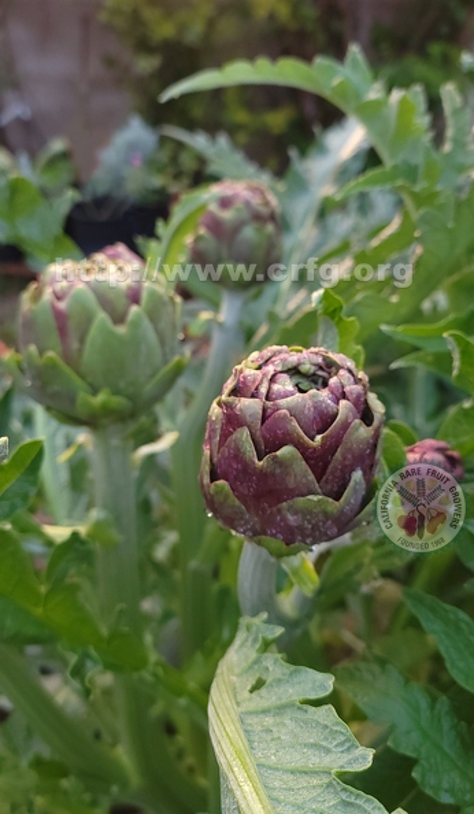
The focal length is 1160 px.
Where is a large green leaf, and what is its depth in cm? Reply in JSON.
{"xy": [339, 88], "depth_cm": 74.5}
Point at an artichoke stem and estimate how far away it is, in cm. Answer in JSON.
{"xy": [126, 607], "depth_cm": 68.8}
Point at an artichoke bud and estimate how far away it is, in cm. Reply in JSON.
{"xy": [293, 447], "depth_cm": 50.1}
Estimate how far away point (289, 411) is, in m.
0.502
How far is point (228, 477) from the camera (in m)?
0.520
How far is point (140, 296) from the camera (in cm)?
62.2
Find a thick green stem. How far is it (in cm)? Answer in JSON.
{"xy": [189, 478], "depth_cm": 73.1}
